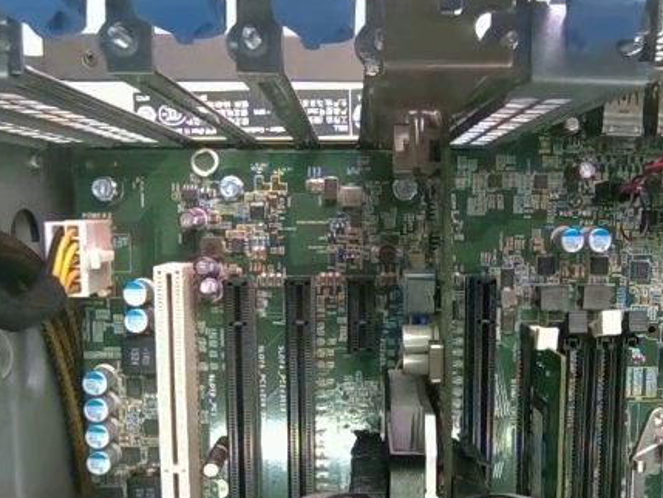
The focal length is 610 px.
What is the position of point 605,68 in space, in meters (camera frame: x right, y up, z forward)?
(0.044, 0.029, 0.096)

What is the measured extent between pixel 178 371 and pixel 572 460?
14.0 centimetres

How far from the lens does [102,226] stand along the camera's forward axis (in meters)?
0.202

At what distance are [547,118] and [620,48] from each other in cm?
4.2

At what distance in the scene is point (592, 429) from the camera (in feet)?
0.677

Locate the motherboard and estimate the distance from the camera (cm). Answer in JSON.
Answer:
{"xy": [309, 354], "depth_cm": 21.0}

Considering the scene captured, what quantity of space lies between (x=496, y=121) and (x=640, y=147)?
9.0cm

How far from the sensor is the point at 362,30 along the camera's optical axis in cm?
9.7

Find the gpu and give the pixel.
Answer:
(413, 399)

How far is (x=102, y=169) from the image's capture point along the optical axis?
208mm

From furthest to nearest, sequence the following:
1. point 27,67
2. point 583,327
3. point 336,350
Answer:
1. point 336,350
2. point 583,327
3. point 27,67

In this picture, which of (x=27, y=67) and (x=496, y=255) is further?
(x=496, y=255)

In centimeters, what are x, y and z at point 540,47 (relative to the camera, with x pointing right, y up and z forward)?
(3.3, 3.2, 9.5)

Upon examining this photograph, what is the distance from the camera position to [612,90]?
0.101m

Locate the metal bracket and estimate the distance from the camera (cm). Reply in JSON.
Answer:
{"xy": [418, 61], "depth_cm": 9.8}

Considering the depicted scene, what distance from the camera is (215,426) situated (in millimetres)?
212

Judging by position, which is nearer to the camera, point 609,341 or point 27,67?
point 27,67

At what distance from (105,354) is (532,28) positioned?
0.174m

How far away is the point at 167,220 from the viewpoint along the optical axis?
209 millimetres

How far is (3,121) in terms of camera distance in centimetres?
14.6
